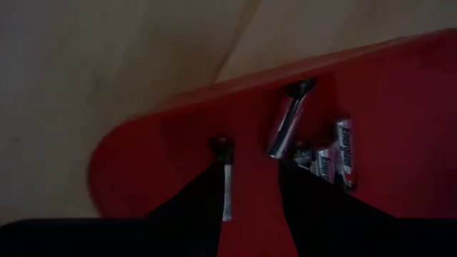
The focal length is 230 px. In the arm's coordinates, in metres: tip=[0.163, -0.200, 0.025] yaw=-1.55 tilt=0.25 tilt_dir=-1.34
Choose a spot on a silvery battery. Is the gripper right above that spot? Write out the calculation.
Silvery battery: at (345, 163)
Spot straight below the gripper: (240, 155)
Offset right in the image ~ 0.057 m
Offset up in the image ~ -0.004 m
Image right, in the arm's axes = (cos(yaw), sin(yaw)) = (cos(-1.55), sin(-1.55)) = (0.021, -1.000)
Image up, in the arm's axes = (-sin(yaw), cos(yaw)) = (1.000, 0.021)
Move = offset right * image right + offset up * image up = 0.057 * (0.021, -1.000) + (-0.004) * (1.000, 0.021) = (-0.003, -0.057) m
Goal = tip + move = (0.163, -0.200) + (-0.003, -0.057) = (0.160, -0.257) m
Distance to move = sqrt((-0.003)**2 + (-0.057)**2) = 0.057 m
Lined up (within 0.02 m)? 0.057 >= 0.02, so no
